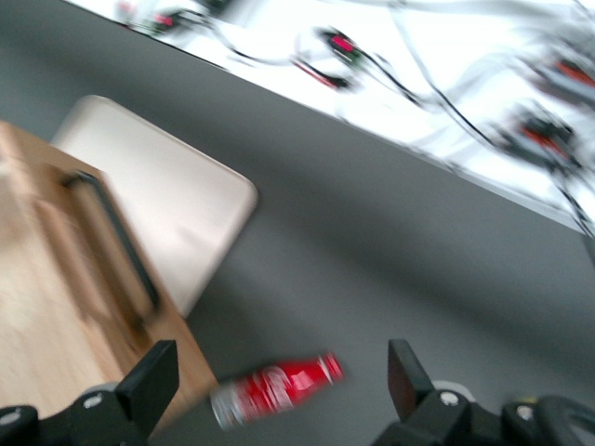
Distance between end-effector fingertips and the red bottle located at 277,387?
approx. 15.8 in
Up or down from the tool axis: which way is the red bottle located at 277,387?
down
